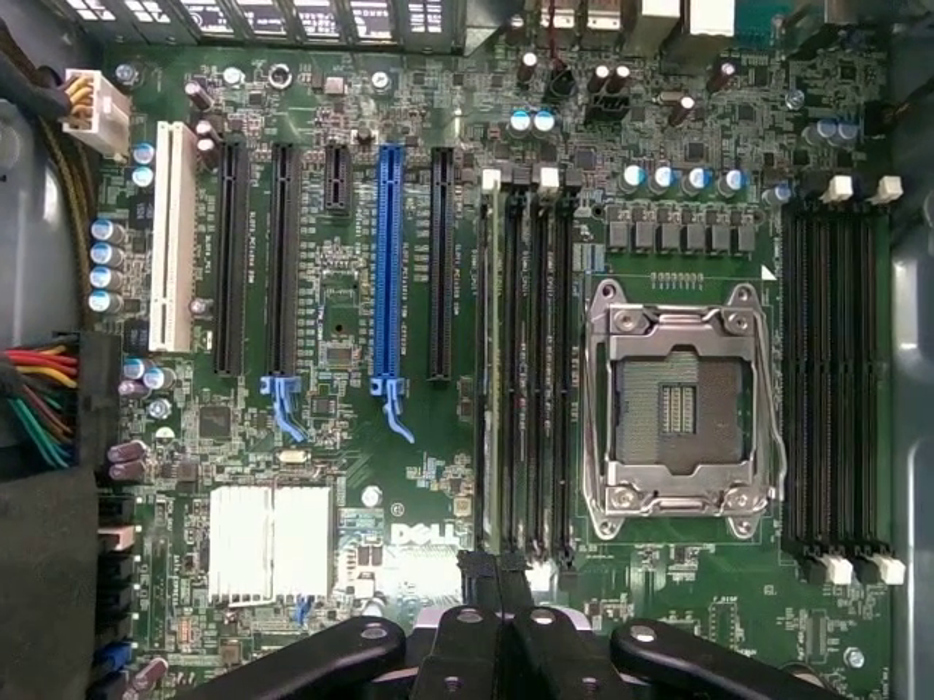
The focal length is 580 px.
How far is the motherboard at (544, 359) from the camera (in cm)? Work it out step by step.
Actual size: about 30.4 cm
Edges: (127, 361), (886, 358)
Size in pixels = sqrt((886 - 127)^2 + (361 - 358)^2) = 759 px
Depth = focal length * actual size / size in pixels = 580 * 30.4 / 759 = 23.2 cm
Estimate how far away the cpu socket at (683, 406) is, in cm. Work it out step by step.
Actual size: about 8.3 cm
Edges: (683, 306), (683, 515)
Size in pixels = 515 - 306 = 209 px
Depth = focal length * actual size / size in pixels = 580 * 8.3 / 209 = 23.0 cm
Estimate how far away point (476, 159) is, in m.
0.233
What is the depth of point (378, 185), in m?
0.223
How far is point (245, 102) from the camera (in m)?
0.230
